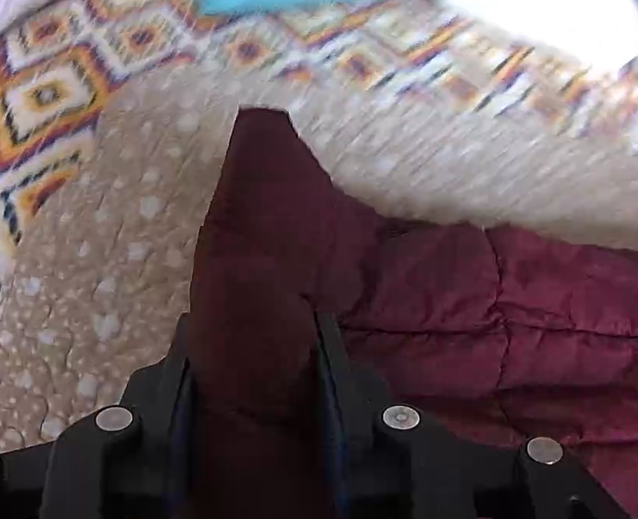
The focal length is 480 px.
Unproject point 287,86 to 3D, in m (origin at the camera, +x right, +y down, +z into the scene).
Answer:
(-0.027, -0.163, 0.432)

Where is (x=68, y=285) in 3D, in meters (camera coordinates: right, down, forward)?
(-0.154, 0.019, 0.268)

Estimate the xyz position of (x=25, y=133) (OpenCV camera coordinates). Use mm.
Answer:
(-249, -103, 341)

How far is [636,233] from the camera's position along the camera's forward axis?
41.7 centimetres

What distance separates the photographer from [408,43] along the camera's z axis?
1.804ft

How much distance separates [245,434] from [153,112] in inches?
13.55

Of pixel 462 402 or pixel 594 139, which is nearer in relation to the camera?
pixel 462 402

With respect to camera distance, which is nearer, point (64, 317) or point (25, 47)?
point (64, 317)

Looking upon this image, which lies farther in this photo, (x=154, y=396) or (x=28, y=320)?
(x=28, y=320)

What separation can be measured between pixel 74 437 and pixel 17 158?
34.4cm

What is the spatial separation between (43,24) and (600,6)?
778mm

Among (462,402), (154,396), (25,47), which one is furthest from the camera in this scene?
(25,47)

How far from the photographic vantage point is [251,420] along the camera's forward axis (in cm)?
9.7

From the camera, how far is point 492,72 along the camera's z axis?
55.2cm

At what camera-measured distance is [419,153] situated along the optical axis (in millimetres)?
411

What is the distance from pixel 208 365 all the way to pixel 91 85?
395mm

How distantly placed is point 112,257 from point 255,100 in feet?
0.66

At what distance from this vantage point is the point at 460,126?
17.66 inches

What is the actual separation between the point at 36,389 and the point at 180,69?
32.2 cm

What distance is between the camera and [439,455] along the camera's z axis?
0.233 feet

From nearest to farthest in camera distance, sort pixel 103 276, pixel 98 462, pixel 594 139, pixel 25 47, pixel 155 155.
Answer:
pixel 98 462, pixel 103 276, pixel 155 155, pixel 25 47, pixel 594 139

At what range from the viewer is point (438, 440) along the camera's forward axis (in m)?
0.07

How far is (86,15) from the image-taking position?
469 mm
